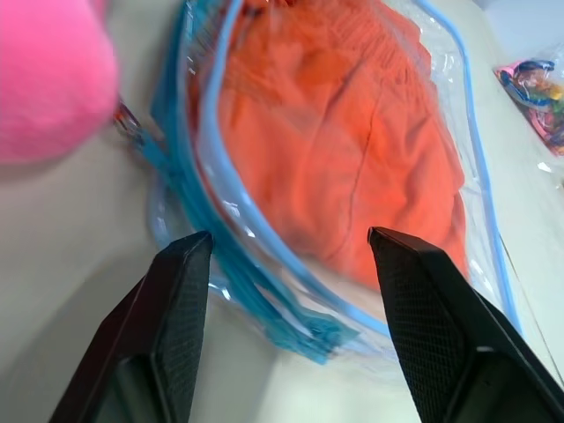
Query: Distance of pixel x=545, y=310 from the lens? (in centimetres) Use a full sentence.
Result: In camera coordinates, pixel x=545, y=310 has a depth of 26.7 cm.
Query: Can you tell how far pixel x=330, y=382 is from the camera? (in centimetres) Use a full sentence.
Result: Along the camera's viewing axis, pixel x=330, y=382 is 12.3 cm out.
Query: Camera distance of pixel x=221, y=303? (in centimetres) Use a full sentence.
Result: The range from the camera to pixel x=221, y=303 is 11.2 cm.
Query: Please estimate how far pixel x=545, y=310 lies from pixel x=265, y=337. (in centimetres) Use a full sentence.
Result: The real-world distance between pixel x=545, y=310 and pixel x=265, y=337 is approximately 26.3 cm.
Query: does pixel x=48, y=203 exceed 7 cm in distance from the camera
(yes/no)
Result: Yes
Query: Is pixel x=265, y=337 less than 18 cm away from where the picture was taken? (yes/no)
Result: Yes
